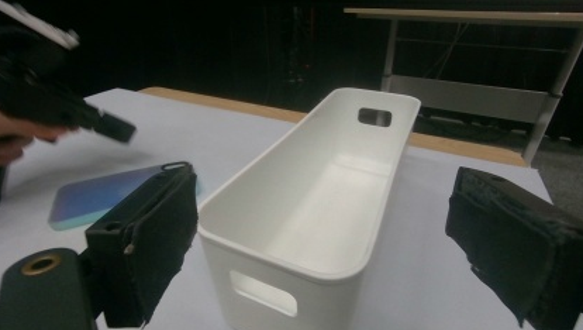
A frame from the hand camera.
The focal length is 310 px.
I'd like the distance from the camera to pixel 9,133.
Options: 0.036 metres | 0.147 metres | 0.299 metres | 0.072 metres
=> 0.299 metres
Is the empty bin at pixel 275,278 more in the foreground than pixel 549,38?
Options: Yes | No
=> Yes
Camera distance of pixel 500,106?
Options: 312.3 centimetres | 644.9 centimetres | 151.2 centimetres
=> 151.2 centimetres
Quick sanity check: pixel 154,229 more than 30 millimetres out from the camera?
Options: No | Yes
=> Yes
